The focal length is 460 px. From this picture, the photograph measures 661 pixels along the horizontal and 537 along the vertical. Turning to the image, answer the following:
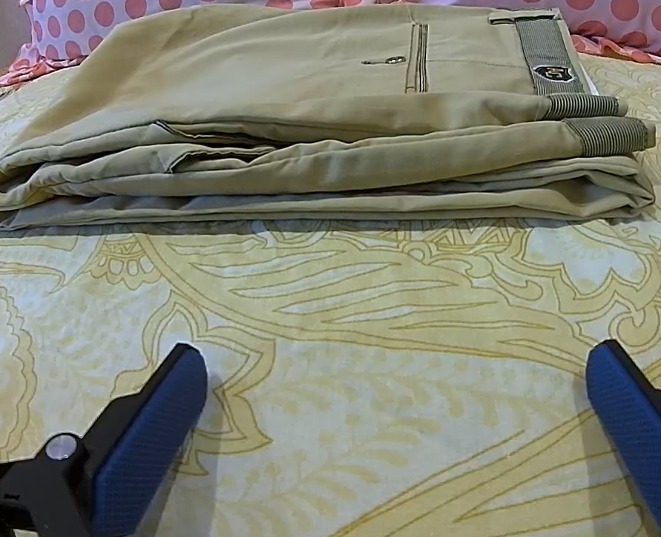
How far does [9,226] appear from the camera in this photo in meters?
0.18

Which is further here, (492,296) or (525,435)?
(492,296)

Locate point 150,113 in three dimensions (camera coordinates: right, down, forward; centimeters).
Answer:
(-7.4, -6.0, 16.6)

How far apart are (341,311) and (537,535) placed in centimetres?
8.2

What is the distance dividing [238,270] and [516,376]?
0.305 ft

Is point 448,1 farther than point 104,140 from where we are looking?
Yes

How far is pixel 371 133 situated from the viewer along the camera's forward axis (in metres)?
0.16

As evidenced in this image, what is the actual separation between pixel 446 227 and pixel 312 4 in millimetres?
312

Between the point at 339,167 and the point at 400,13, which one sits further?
the point at 400,13

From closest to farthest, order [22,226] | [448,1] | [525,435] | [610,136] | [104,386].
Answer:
[525,435] < [104,386] < [610,136] < [22,226] < [448,1]

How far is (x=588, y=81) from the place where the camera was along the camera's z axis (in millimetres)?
211

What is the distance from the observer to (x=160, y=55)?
0.28 metres

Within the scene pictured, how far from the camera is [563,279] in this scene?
13.1 cm

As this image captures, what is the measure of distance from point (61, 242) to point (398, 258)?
5.58 inches

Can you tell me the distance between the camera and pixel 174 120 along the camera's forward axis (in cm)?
16.0

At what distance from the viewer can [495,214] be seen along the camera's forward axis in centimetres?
15.6

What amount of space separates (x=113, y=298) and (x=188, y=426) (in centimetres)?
6.5

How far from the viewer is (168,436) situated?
0.304 ft

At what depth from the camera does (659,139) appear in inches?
7.50

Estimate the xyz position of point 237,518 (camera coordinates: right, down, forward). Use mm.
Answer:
(-23, 56, 91)

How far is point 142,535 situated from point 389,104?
0.16 metres

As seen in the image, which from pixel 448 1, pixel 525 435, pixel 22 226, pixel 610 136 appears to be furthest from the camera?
pixel 448 1

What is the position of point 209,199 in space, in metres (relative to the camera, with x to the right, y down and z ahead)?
(-0.046, -0.025, 0.165)
